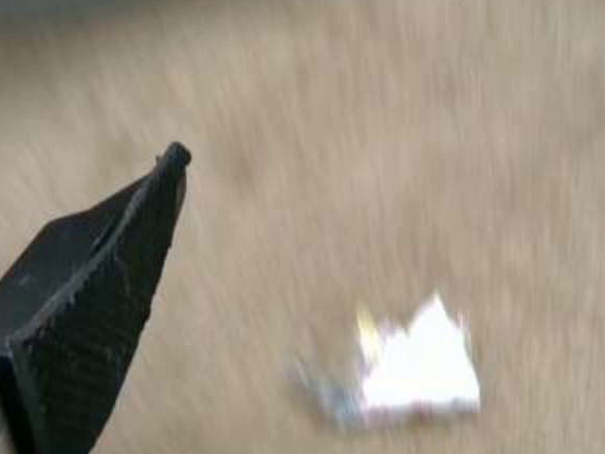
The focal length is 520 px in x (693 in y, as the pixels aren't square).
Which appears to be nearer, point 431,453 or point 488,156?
point 431,453

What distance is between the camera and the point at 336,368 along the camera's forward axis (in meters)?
0.26

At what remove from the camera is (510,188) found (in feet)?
0.99

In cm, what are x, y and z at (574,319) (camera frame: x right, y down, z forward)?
(14.4, 3.8, 26.1)

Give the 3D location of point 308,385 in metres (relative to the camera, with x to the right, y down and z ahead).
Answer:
(0.003, 0.057, 0.252)

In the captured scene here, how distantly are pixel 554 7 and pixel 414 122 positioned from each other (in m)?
0.16

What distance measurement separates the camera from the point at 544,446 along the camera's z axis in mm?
234

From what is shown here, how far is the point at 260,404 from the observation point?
0.817ft

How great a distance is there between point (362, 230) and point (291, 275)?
4.4 centimetres

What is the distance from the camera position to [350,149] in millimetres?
317

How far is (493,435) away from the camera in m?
0.24

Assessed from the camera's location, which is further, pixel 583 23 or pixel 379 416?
pixel 583 23

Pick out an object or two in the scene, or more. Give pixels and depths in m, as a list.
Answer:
- scrap (416, 365): 0.253 m

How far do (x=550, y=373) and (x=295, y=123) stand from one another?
7.20 inches

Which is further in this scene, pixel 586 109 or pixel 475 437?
pixel 586 109

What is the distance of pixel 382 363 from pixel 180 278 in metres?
0.11

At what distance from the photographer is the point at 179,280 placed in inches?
10.97

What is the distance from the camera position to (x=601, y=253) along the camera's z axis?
27.8 cm
